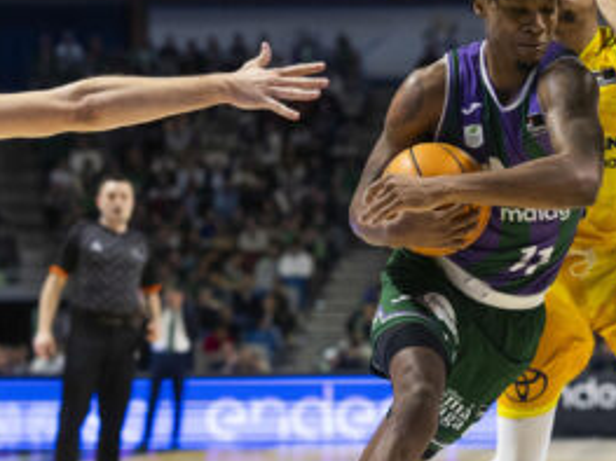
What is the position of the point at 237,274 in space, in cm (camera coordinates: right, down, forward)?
(-98, 63, 2102)

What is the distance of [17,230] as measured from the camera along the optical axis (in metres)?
24.4

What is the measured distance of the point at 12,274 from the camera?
72.5ft

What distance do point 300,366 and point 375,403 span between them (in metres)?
3.31

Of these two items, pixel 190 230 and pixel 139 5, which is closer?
pixel 190 230

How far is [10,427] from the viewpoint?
599 inches

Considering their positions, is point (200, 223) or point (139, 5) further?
point (139, 5)

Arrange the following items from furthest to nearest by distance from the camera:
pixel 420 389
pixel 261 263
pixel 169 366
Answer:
pixel 261 263
pixel 169 366
pixel 420 389

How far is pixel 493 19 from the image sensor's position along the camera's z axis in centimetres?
396

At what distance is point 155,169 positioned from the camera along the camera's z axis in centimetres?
2408

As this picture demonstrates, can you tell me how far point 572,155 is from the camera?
3804 mm

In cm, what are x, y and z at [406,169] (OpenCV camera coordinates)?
(26, -16, 391)

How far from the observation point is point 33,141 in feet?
84.9

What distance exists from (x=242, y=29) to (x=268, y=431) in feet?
42.0

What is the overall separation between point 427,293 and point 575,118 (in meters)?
0.61

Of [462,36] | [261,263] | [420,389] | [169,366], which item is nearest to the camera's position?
[420,389]

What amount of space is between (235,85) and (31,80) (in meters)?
23.9

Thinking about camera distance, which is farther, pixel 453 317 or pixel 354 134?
pixel 354 134

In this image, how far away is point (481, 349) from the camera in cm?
405

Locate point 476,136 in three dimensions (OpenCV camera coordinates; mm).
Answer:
(462, -257, 4053)

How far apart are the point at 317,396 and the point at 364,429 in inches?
24.0

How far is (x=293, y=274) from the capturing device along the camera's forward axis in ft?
70.7

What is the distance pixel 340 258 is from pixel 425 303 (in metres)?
18.8
